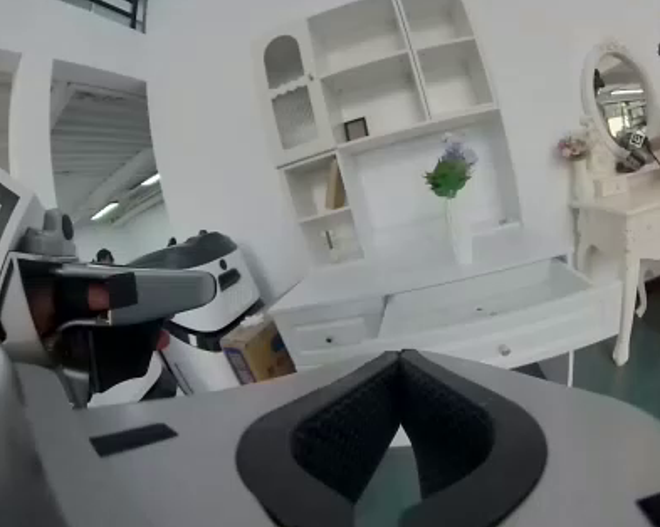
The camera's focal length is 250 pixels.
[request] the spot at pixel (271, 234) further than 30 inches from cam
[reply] yep
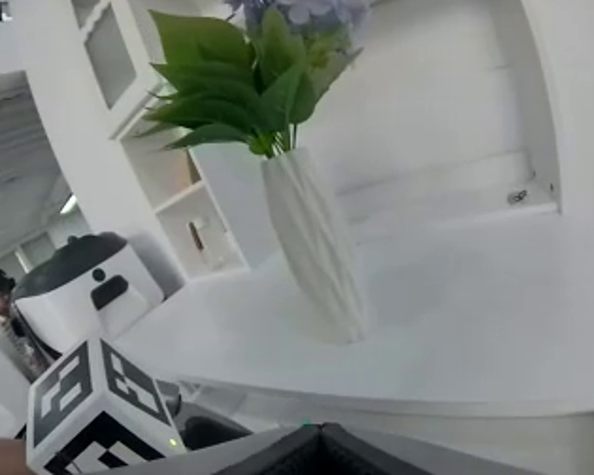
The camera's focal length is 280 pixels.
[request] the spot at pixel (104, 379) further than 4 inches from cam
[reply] yep
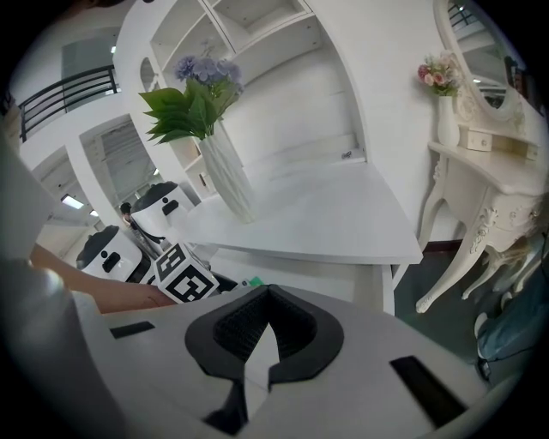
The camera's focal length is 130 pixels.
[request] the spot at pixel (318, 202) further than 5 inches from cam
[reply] yep
